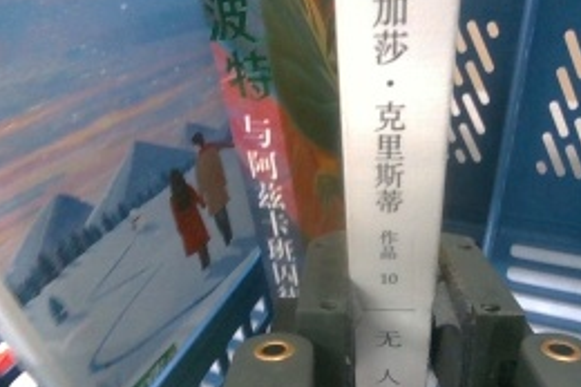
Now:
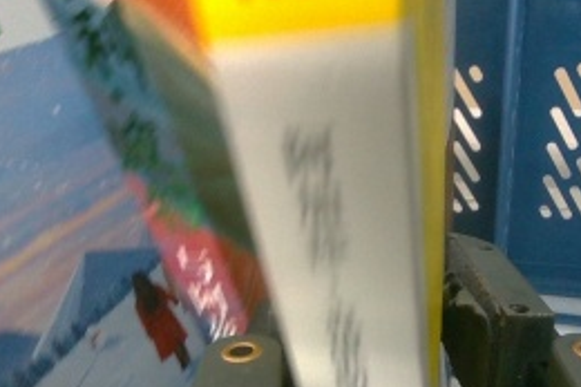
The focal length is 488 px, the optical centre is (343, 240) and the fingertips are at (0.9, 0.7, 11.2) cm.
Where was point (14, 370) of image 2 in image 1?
[72, 231]
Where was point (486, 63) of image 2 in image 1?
[503, 20]
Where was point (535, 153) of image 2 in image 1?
[538, 110]
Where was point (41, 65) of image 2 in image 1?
out of view
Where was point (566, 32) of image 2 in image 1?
out of view
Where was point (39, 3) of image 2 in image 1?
out of view
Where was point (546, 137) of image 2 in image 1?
[550, 96]
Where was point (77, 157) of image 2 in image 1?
[136, 54]
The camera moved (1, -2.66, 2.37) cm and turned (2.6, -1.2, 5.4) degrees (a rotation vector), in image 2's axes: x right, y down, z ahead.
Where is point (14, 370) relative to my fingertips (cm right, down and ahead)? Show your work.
Same point in image 1: (72, 231)
Lens distortion: small
With the camera's turn undone = (72, 231) rotated by (-2.6, 1.2, -5.4) degrees = (86, 278)
Parallax in y = 278 - 370 = -92 px
Pixels from centre = 278 - 240 = 38 px
Depth = (focal length * move down - pixels from centre * move ahead) / parallax = (488 * (-2.66) - 38 * 2.37) / (-92) = (-1298.08 - 90.06) / (-92) = -1388.14 / (-92) = 15.1 cm
Right of the camera = (x - centre x) * depth / focal length = (14 - 343) * 15.1 / 488 = -10.2 cm
Down from the camera = (y - centre y) * depth / focal length = (370 - 240) * 15.1 / 488 = 4.0 cm
From the fingertips = (right, down, depth) - fingertips = (-10.2, 4.0, 15.1) - (0.9, 0.7, 11.2) = (-11.1, 3.3, 3.9) cm
Would closing now pinch that exact spot? no
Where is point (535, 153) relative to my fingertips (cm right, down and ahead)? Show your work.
Same point in image 1: (538, 110)
Lens distortion: small
With the camera's turn undone = (538, 110) rotated by (-2.6, 1.2, -5.4) degrees = (535, 114)
Parallax in y = 114 - 153 = -39 px
Pixels from centre = 114 - 240 = -126 px
Depth = (focal length * move down - pixels from centre * move ahead) / parallax = (488 * (-2.66) - (-126) * 2.37) / (-39) = (-1298.08 - (-298.62)) / (-39) = -999.46 / (-39) = 25.6 cm
Right of the camera = (x - centre x) * depth / focal length = (535 - 343) * 25.6 / 488 = 10.1 cm
Down from the camera = (y - centre y) * depth / focal length = (153 - 240) * 25.6 / 488 = -4.6 cm
From the fingertips = (right, down, depth) - fingertips = (10.1, -4.6, 25.6) - (0.9, 0.7, 11.2) = (9.2, -5.3, 14.4) cm
Would closing now pinch that exact spot? no
